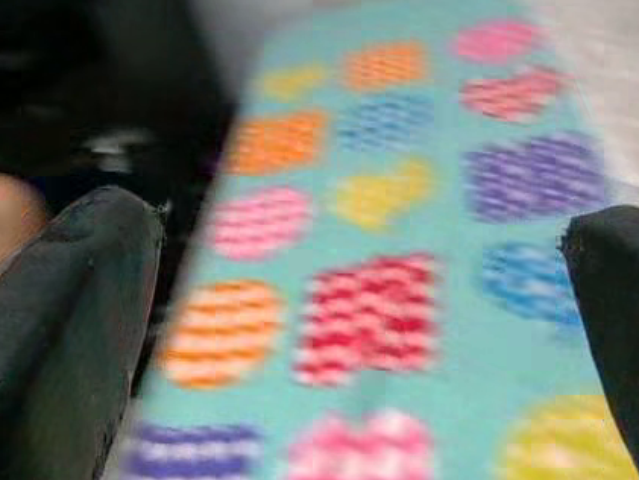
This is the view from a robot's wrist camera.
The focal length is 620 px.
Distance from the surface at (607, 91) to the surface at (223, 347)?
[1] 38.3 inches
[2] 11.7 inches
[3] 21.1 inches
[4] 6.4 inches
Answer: [3]
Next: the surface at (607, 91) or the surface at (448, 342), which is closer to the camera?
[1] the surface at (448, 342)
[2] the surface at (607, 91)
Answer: [1]
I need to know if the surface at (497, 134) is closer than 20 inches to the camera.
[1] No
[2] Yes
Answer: [1]
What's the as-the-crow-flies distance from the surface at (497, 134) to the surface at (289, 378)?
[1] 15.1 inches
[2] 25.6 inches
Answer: [1]
